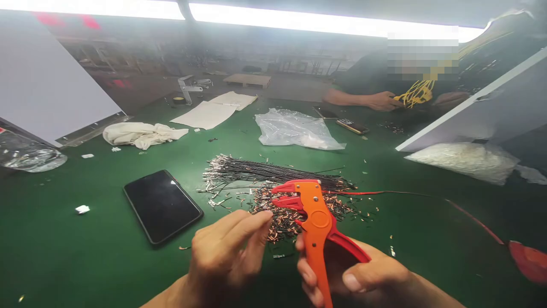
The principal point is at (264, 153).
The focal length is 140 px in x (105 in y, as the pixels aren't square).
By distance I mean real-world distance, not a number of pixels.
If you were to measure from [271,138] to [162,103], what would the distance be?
606mm

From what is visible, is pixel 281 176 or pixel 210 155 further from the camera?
pixel 210 155

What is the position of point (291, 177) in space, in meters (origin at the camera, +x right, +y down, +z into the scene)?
(0.063, 0.076, 0.316)

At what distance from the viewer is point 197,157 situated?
0.36m

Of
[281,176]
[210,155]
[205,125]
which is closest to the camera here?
[281,176]

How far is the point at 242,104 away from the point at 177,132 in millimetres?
360

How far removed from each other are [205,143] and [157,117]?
0.940ft

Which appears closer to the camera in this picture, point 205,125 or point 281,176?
point 281,176

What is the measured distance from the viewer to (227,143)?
416 mm

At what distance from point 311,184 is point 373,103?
2.317 feet

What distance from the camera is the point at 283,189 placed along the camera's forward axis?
177 millimetres

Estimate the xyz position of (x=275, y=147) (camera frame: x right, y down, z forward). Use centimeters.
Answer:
(3.4, -2.2, 41.5)

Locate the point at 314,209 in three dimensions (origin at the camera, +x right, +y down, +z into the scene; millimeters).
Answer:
(62, 93, 166)

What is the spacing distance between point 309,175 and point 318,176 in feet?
0.07

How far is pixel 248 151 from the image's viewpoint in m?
0.39

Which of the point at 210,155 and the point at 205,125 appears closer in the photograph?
the point at 210,155

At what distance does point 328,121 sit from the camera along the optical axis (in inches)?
23.77

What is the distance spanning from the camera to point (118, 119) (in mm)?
475

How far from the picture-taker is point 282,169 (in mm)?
335

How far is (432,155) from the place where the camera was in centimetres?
37.9

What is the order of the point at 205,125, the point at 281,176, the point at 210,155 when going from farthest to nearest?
the point at 205,125 → the point at 210,155 → the point at 281,176

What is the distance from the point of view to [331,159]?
39.1 cm

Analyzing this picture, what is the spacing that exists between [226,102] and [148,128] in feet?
1.28
